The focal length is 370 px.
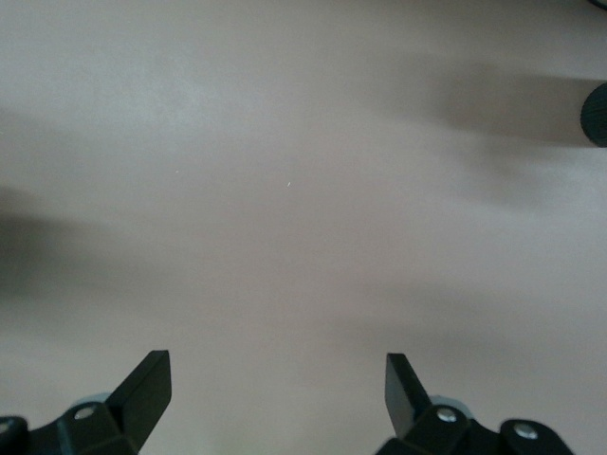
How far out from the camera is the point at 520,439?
93 millimetres

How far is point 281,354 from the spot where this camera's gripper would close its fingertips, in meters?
0.46

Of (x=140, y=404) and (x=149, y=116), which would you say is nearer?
(x=140, y=404)

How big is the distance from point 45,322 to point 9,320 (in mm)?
60

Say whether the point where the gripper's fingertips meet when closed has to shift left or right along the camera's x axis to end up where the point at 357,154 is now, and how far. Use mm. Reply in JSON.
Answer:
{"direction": "right", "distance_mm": 88}

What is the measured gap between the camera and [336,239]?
0.57 m

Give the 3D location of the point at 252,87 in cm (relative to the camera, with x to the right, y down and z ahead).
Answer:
(-7.9, -20.9, 54.1)

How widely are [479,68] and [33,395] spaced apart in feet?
2.93

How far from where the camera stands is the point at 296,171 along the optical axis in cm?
55.8

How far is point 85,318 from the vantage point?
1.976 ft

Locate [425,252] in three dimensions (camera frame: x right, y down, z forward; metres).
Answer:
(0.186, 0.037, 0.572)

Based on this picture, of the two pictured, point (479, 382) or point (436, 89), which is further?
point (479, 382)

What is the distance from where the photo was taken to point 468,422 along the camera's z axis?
102 millimetres

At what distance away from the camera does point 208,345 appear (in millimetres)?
604

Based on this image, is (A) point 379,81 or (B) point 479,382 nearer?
(A) point 379,81

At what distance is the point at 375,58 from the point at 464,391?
54.9cm

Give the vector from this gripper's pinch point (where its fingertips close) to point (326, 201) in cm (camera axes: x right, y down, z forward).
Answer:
(4.3, -10.2, 40.0)

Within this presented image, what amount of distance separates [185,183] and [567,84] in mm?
585

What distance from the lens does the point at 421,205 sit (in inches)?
22.10

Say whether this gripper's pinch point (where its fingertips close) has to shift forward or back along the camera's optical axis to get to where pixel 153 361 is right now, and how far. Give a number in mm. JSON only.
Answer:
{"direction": "back", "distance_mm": 26}

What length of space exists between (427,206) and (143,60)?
0.48 m

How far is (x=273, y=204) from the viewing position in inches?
22.30

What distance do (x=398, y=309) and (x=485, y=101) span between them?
1.116ft

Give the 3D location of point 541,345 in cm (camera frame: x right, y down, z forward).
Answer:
(38.1, 18.9, 58.9)

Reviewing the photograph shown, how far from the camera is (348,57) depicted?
0.53 m
